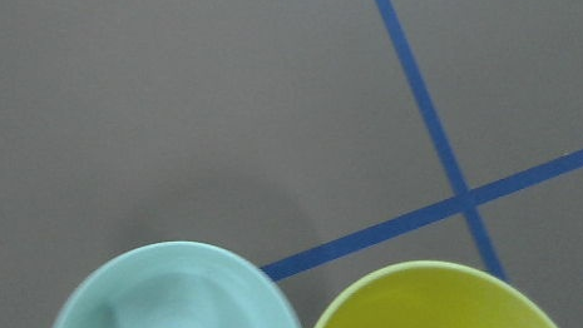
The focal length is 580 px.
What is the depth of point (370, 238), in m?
0.335
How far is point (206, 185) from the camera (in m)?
0.329
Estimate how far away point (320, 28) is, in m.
0.362
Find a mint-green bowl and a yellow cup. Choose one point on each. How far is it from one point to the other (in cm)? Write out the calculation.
Mint-green bowl: at (176, 314), depth: about 31.0 cm
Yellow cup: at (415, 326), depth: about 22.8 cm
Gap in the image plane: about 10.9 cm
Depth gap = 31.0 - 22.8 = 8.2 cm
Total distance = sqrt(gap in the image plane^2 + depth gap^2) = sqrt(10.9^2 + 8.2^2) = 13.6 cm
